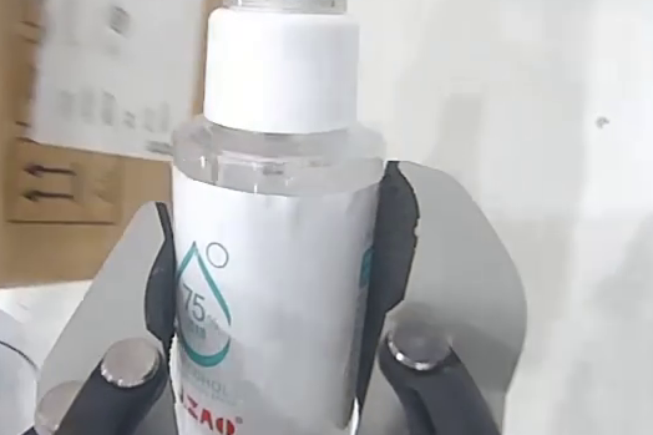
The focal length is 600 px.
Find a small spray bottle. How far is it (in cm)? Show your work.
Pixel: (278, 170)
Opposite edges: (172, 193), (375, 199)
Apparent span = sqrt((375 - 172)^2 + (199 - 193)^2) = 203 px
Real span ≈ 3.4 cm
Depth = focal length * real span / apparent span = 600 * 3.4 / 203 = 10.0 cm
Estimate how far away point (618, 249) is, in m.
0.205
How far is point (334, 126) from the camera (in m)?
0.099
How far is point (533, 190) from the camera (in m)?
0.227
